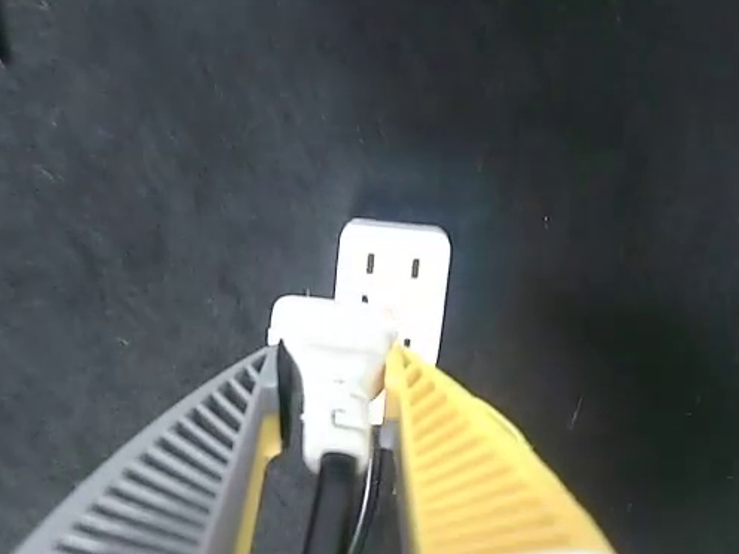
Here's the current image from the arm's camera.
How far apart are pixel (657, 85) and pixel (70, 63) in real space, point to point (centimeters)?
Just about 16.2 centimetres.
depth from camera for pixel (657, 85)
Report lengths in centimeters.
Approximately 18.8 centimetres.
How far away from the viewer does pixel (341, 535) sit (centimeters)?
I'd estimate 11.1 centimetres.
